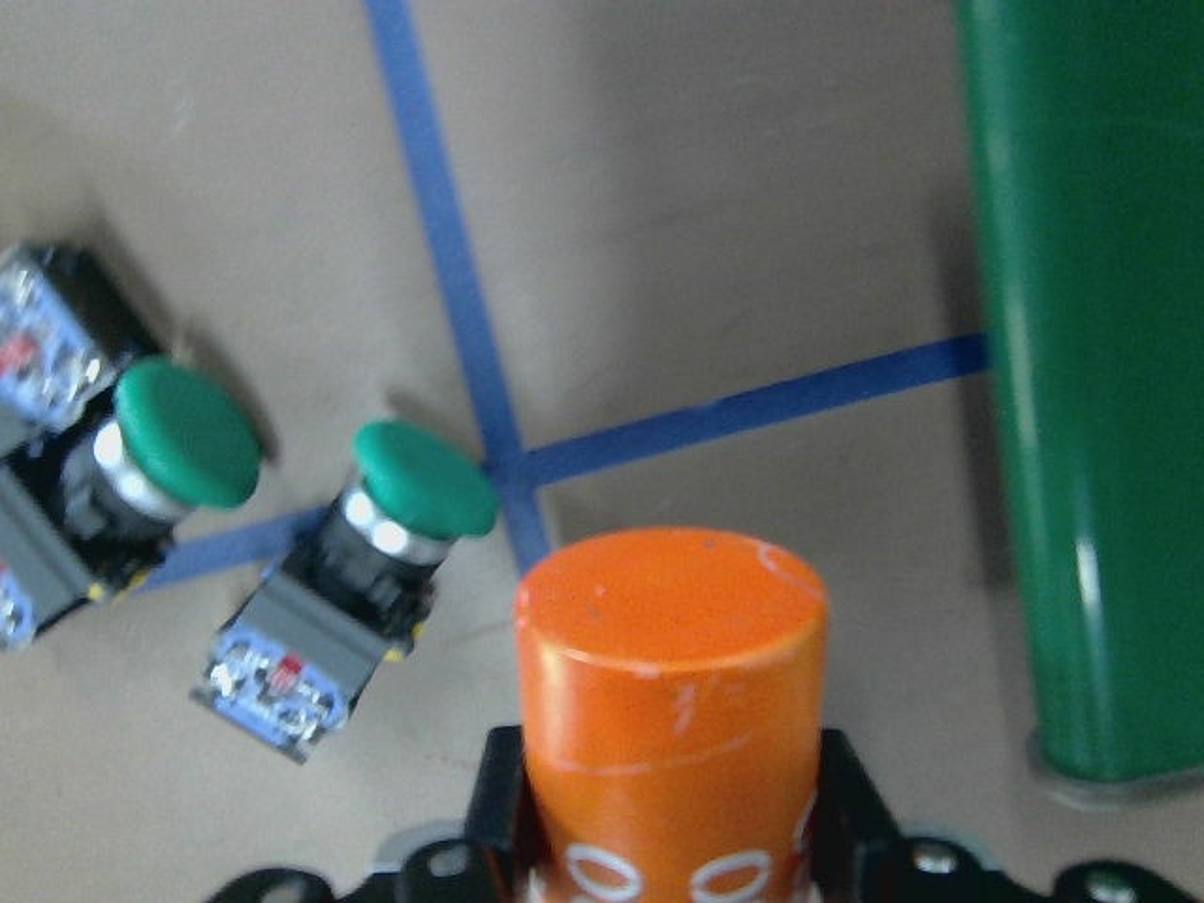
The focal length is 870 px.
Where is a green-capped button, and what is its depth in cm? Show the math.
Location: (194, 443)
Opposite edges: (125, 373), (247, 495)
Apparent span = sqrt((247 - 125)^2 + (495 - 373)^2) = 173 px
Physical span: about 3.6 cm
Distance = focal length * physical span / apparent span = 870 * 3.6 / 173 = 18.1 cm
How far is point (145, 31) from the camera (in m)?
0.20
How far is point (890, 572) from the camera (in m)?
0.23
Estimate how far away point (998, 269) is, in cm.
15.3
